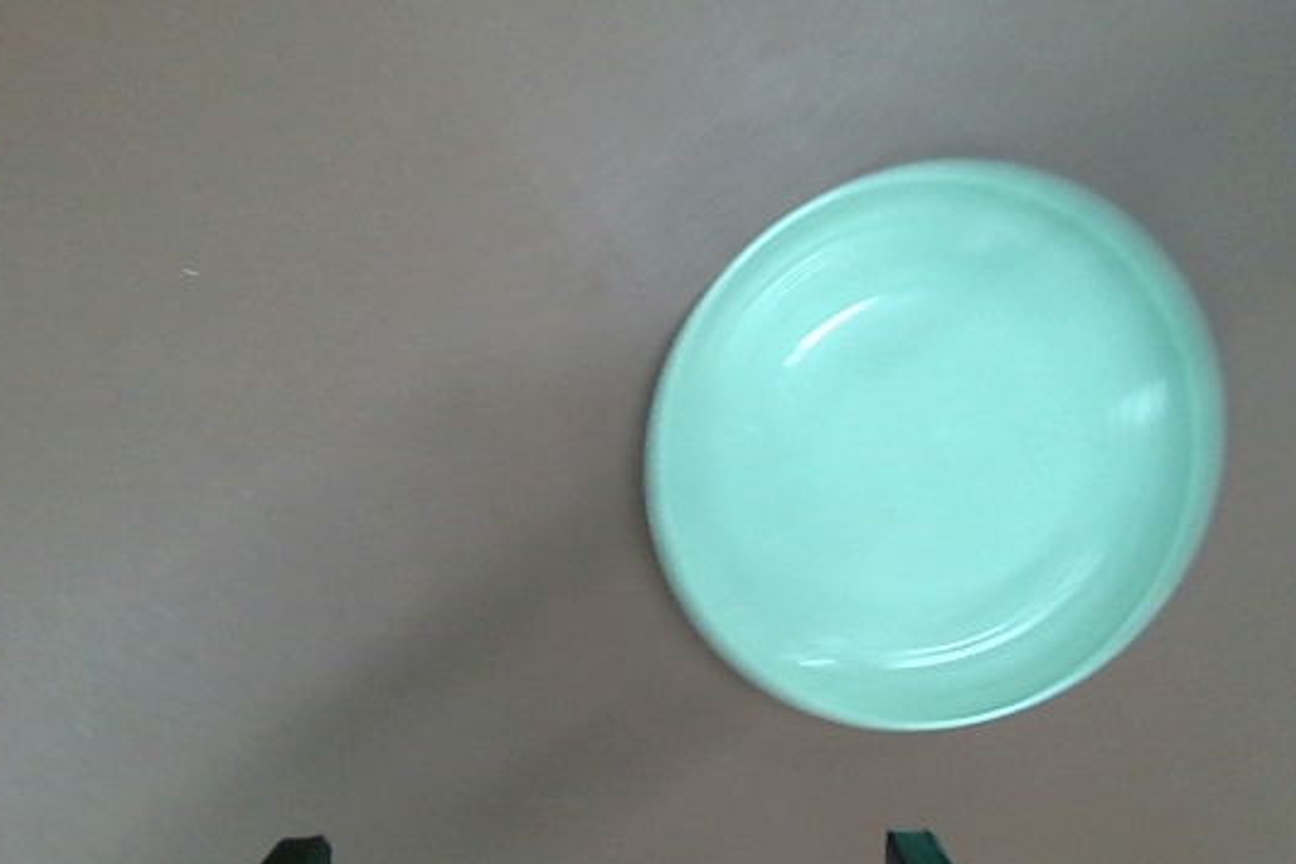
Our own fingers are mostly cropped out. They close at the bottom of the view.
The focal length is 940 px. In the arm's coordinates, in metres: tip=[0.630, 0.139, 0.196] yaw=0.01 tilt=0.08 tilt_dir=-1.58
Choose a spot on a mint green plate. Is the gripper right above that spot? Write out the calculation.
Mint green plate: pixel (933, 462)
Where the gripper would land: (637, 566)
Gap right in the image ≈ 0.110 m
Gap up in the image ≈ 0.039 m
Image right, in the arm's axes = (cos(yaw), sin(yaw)) = (cos(0.01), sin(0.01)) = (1.000, 0.010)
Image up, in the arm's axes = (-sin(yaw), cos(yaw)) = (-0.010, 1.000)
Move = gap right * image right + gap up * image up = 0.110 * (1.000, 0.010) + 0.039 * (-0.010, 1.000) = (0.110, 0.040) m
Target = tip + move = (0.630, 0.139) + (0.110, 0.040) = (0.740, 0.179) m
Length of the move = sqrt(0.110^2 + 0.040^2) = 0.117 m
Lined up (within 0.02 m)? 0.117 >= 0.02, so no
